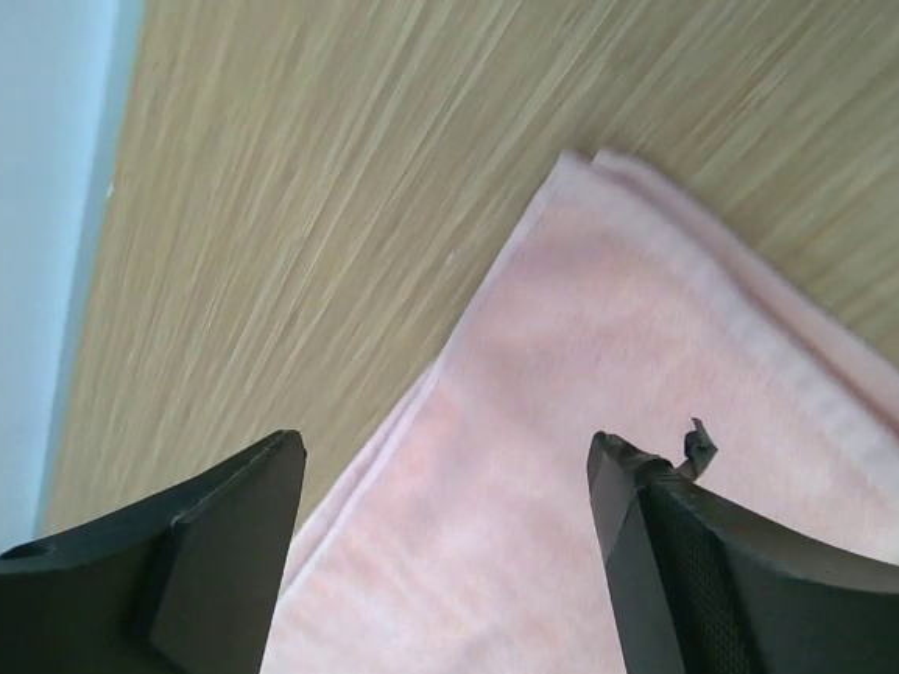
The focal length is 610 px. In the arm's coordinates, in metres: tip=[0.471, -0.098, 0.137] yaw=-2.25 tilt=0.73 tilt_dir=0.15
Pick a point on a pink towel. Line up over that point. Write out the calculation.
Pink towel: pixel (443, 615)
Going straight down, the gripper lands at: (605, 327)
Gap right in the picture ≈ -0.082 m
Gap up in the picture ≈ -0.200 m
Picture right, in the arm's axes = (cos(yaw), sin(yaw)) = (cos(-2.25), sin(-2.25)) = (-0.628, -0.778)
Picture up, in the arm's axes = (-sin(yaw), cos(yaw)) = (0.778, -0.628)
Move = gap right × picture right + gap up × picture up = -0.082 × (-0.628, -0.778) + (-0.200) × (0.778, -0.628) = (-0.104, 0.189) m
New position = tip + move = (0.471, -0.098) + (-0.104, 0.189) = (0.367, 0.091) m
Distance to move = √((-0.104)² + 0.189²) = 0.216 m
Already lined up (within 0.02 m)? 0.216 ≥ 0.02, so no
